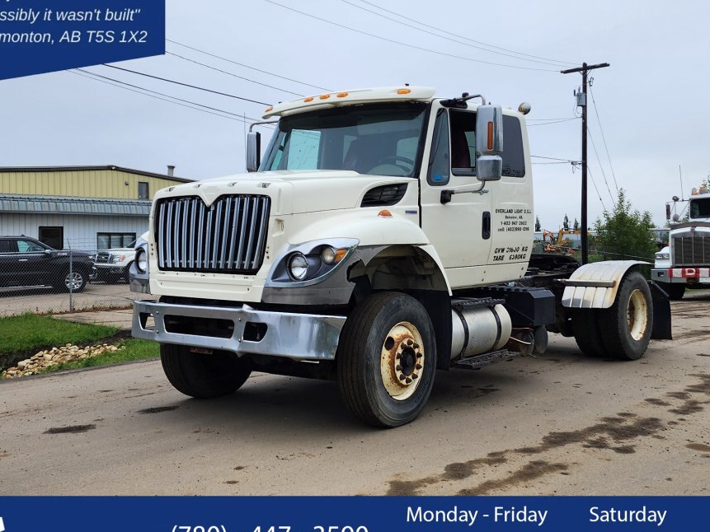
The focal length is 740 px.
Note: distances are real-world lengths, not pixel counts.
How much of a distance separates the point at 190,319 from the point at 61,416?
5.86 ft

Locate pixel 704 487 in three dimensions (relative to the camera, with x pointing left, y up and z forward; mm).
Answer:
(-2096, -1331, 4421)

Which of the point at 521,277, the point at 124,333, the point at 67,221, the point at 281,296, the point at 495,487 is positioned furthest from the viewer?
the point at 67,221

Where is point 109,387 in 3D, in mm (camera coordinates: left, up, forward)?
(2702, -1337, 8201)

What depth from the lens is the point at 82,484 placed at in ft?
15.2

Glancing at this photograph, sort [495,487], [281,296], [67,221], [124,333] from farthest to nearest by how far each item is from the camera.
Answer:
1. [67,221]
2. [124,333]
3. [281,296]
4. [495,487]

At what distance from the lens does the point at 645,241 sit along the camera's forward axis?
3107 cm

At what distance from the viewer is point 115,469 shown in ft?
16.2

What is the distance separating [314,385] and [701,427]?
12.2ft

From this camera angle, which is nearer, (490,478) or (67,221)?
(490,478)

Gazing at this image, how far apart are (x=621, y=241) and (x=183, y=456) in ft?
94.0

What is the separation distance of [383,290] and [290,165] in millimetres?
1709

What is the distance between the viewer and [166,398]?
7.34 m

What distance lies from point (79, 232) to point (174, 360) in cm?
2441

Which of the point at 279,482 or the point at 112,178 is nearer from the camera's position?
the point at 279,482

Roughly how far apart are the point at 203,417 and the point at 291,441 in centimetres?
118

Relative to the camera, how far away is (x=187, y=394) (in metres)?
7.08

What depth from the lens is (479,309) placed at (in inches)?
277

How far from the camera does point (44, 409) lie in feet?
23.2

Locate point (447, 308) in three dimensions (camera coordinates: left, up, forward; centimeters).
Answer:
(-80, -37, 641)

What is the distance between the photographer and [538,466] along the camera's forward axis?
4.83 m

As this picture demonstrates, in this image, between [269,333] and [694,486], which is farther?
[269,333]

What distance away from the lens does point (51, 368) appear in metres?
10.7
